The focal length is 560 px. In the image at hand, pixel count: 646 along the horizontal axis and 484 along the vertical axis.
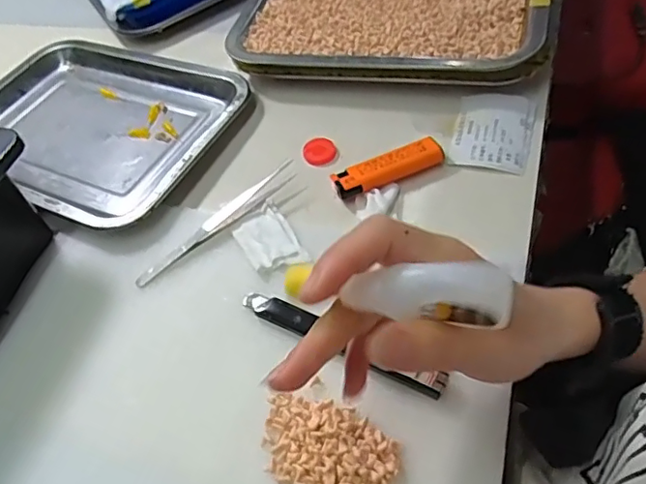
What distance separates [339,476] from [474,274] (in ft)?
0.46

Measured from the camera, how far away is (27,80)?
54.3cm

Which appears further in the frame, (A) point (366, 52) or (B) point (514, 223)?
(A) point (366, 52)

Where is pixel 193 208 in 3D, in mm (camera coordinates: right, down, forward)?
(-95, -25, 415)

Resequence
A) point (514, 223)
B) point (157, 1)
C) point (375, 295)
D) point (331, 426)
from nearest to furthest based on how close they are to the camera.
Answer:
point (375, 295), point (331, 426), point (514, 223), point (157, 1)

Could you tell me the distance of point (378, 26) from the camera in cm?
47.0

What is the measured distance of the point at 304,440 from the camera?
0.29 meters

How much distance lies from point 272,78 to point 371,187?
5.86 inches

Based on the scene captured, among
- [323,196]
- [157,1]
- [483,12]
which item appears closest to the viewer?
[323,196]

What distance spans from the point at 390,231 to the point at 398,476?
0.14m

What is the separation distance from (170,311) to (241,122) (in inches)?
6.85

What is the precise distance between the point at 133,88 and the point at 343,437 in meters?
0.38

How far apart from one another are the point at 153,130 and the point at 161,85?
0.185 feet

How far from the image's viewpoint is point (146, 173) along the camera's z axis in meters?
0.45

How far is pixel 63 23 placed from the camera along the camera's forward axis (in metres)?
0.62

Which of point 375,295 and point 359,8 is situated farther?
point 359,8

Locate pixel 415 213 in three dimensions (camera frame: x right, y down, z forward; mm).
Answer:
(64, -20, 388)

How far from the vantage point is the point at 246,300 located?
358 mm

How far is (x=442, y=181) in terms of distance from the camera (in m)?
0.40

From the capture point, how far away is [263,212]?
0.40 m

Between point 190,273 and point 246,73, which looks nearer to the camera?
point 190,273

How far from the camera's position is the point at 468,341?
0.21 m

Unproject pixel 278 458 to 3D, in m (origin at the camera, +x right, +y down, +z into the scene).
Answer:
(-0.024, 0.114, 0.296)
